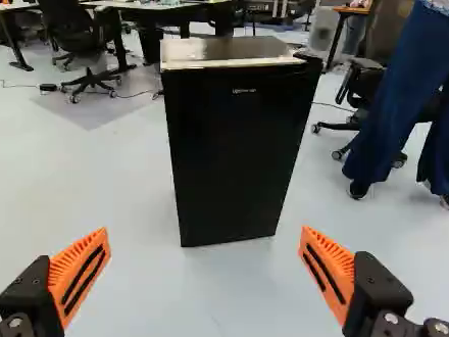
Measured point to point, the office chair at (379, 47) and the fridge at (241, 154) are 1.34 m apart.
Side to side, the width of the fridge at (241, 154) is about 0.45 m.
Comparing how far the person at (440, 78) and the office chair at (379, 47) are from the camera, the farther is the office chair.
